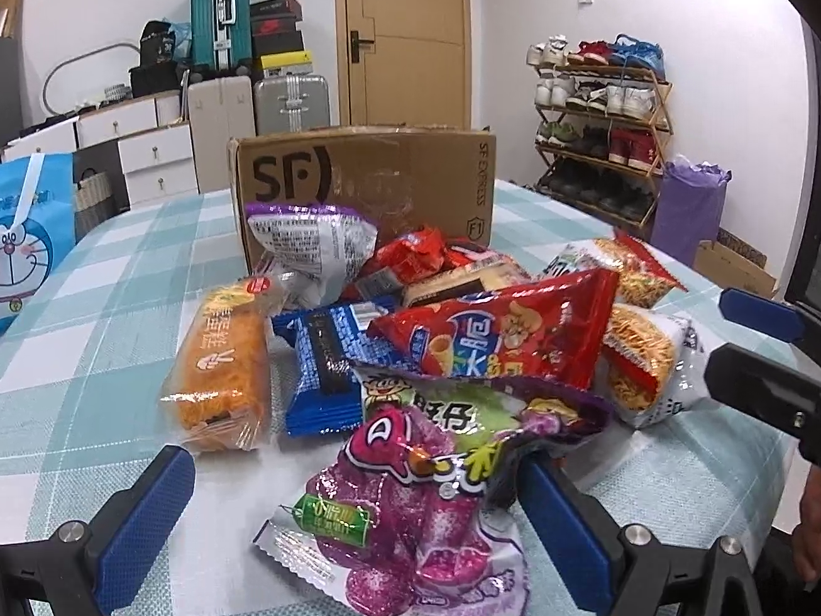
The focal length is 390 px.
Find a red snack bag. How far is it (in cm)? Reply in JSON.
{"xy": [409, 257], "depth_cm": 27.1}
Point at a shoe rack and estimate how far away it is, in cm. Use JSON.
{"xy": [573, 73], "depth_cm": 156.1}
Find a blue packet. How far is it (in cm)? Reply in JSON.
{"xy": [325, 337], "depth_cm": 21.9}
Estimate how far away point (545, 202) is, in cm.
61.8
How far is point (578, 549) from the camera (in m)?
0.071
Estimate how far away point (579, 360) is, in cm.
14.7
